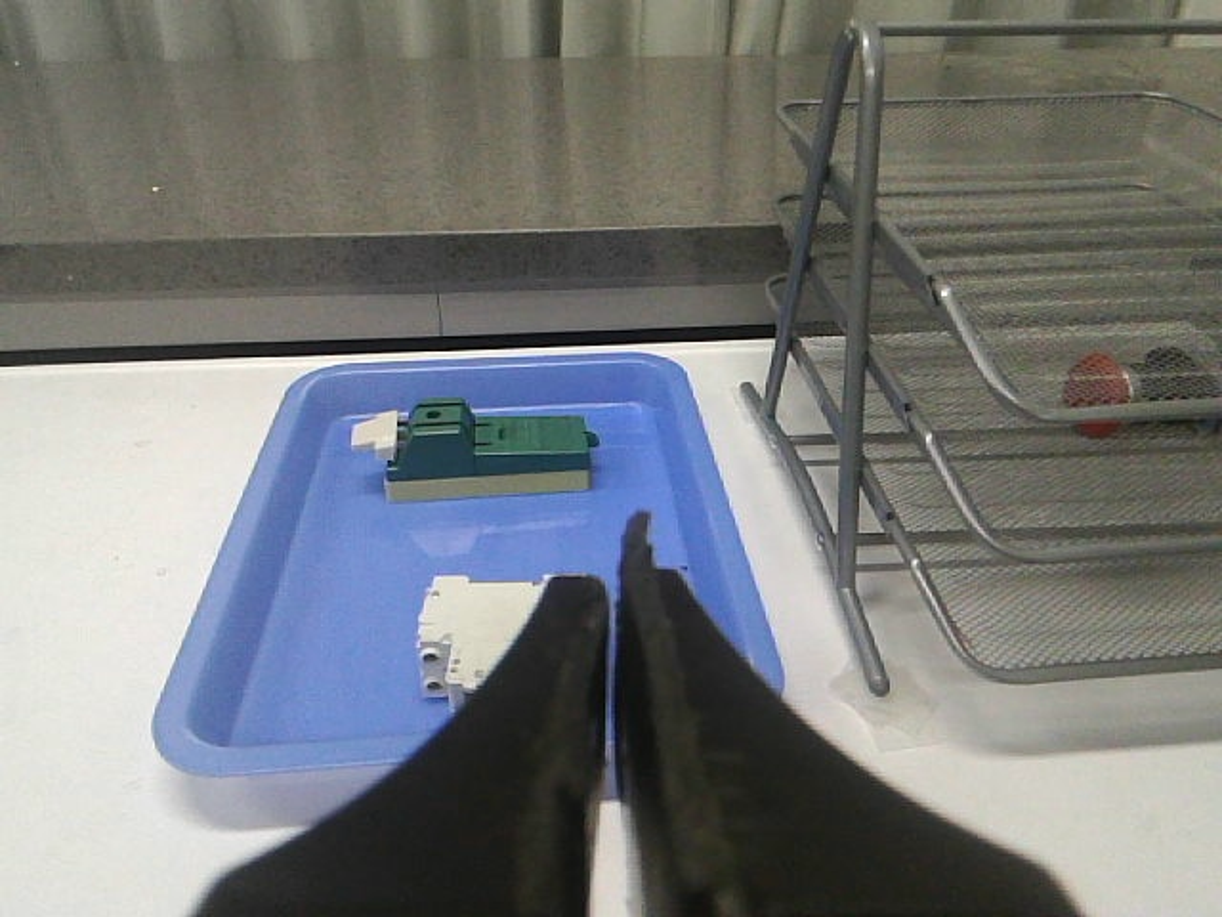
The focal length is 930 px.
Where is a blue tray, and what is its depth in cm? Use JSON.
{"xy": [294, 667], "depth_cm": 44.0}
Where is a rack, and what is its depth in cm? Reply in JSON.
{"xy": [999, 306], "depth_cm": 42.8}
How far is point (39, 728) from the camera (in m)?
0.417
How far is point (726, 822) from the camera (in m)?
0.064
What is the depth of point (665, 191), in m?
0.746
